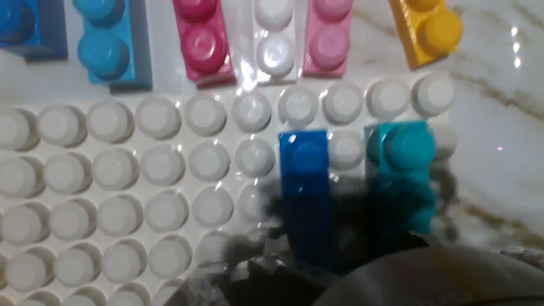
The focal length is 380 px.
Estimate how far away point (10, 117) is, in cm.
24.9
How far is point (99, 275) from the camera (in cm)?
27.2
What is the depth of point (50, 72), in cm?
28.8
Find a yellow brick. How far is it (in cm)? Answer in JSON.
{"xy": [443, 33], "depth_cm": 26.2}
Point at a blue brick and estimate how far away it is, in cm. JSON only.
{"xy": [114, 42], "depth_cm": 23.6}
